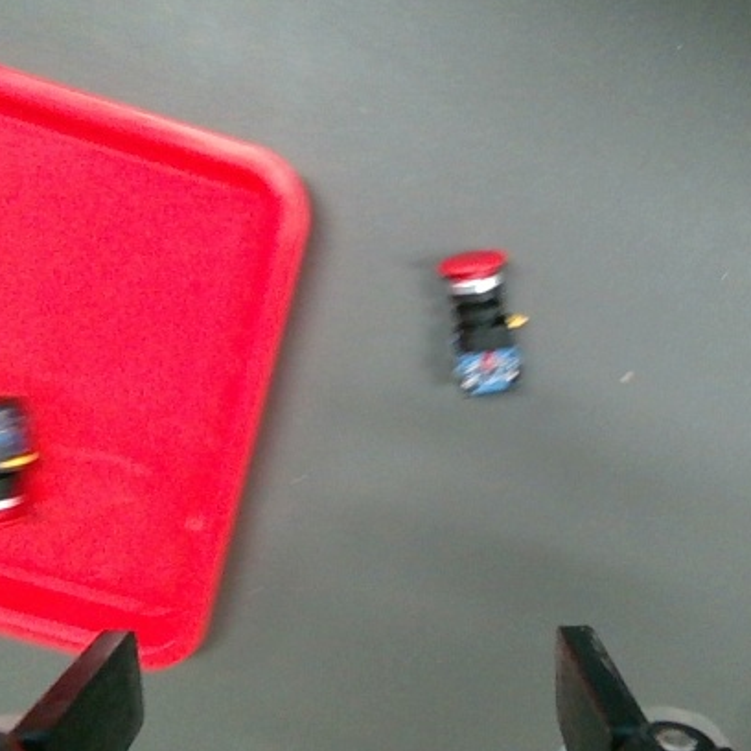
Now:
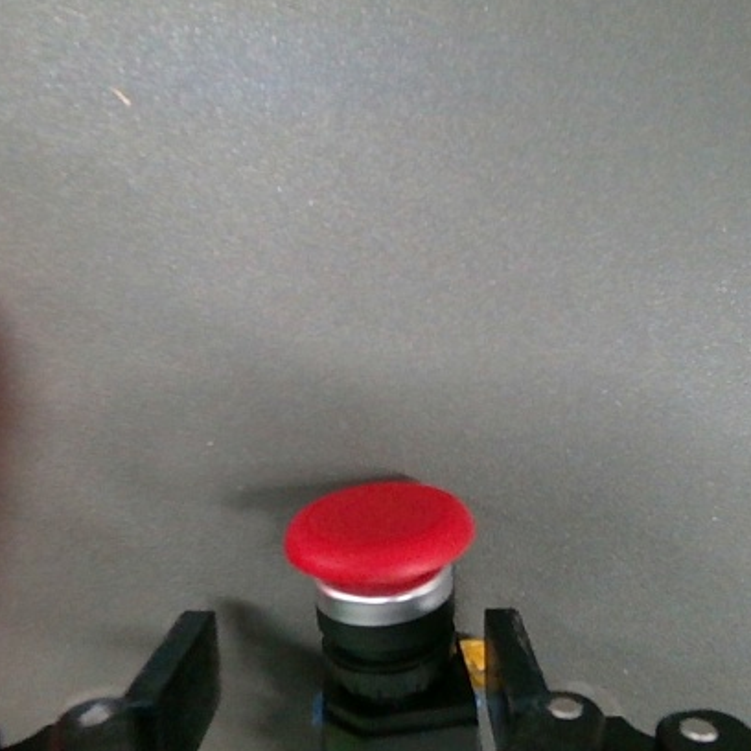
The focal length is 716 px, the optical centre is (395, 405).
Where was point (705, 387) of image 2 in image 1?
[597, 212]
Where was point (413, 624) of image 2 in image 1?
[487, 301]
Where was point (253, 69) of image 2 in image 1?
[414, 102]
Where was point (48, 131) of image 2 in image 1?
[340, 132]
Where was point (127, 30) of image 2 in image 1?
[368, 92]
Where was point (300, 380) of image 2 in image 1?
[437, 220]
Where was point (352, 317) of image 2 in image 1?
[456, 194]
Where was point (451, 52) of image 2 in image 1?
[488, 88]
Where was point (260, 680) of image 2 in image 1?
[426, 347]
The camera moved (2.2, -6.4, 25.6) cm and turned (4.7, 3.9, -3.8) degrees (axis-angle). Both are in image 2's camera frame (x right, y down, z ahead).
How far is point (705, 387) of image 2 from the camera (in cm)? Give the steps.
Match in image 1: (597, 212)
Lens distortion: small
Without the rotation = (597, 212) rotated by (-4.7, -3.9, 3.8) degrees = (552, 288)
Disparity in x = 552 - 705 = -153 px
Pixels from centre = 552 - 395 = 157 px
Depth = (focal length * move right - pixels from centre * move ahead) / disparity = (716 * 2.2 - 157 * 25.6) / (-153) = (1575.2 - 4019.2) / (-153) = -2444 / (-153) = 16.0 cm
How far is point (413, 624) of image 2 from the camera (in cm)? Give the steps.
Match in image 1: (487, 301)
Lens distortion: small
Without the rotation = (487, 301) rotated by (-4.7, -3.9, 3.8) degrees = (442, 365)
Disparity in y = 365 - 624 = -259 px
Pixels from centre = 365 - 405 = -40 px
Depth = (focal length * move down - pixels from centre * move ahead) / disparity = (716 * (-6.4) - (-40) * 25.6) / (-259) = (-4582.4 - (-1024)) / (-259) = -3558.4 / (-259) = 13.7 cm
